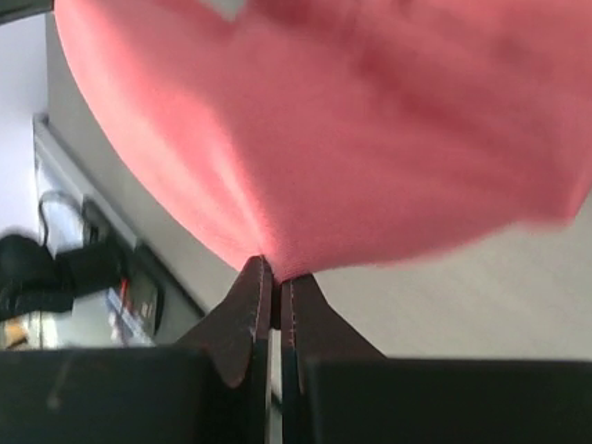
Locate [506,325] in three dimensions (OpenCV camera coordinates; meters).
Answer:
(0.102, 0.050, 0.263)

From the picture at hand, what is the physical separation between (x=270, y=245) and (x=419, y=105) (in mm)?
144

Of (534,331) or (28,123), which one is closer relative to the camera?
(534,331)

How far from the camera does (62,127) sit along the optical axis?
705mm

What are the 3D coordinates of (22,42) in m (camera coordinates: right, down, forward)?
(-0.371, -0.245, 0.719)

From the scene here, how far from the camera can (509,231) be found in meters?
0.251

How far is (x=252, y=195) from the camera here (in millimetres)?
153

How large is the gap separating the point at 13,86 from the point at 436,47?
0.688 m

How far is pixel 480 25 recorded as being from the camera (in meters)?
0.233

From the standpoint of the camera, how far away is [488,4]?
0.746 ft

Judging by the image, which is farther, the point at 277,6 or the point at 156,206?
the point at 156,206

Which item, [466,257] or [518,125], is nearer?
[518,125]

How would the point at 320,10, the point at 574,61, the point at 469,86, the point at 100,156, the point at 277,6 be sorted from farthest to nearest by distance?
the point at 100,156, the point at 277,6, the point at 320,10, the point at 469,86, the point at 574,61

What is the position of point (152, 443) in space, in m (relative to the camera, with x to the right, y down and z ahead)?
(-0.008, 0.013, 0.032)

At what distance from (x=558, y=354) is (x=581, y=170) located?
0.287 ft

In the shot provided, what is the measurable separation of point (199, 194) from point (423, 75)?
13.6 cm

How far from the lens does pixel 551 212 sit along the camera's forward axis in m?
0.219

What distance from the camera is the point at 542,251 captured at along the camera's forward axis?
0.789 ft

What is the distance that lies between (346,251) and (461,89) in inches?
5.20

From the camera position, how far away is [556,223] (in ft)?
0.763

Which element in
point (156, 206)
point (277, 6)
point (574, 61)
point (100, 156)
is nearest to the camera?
point (574, 61)

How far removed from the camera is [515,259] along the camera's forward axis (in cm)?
25.1

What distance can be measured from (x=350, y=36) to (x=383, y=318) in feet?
0.536
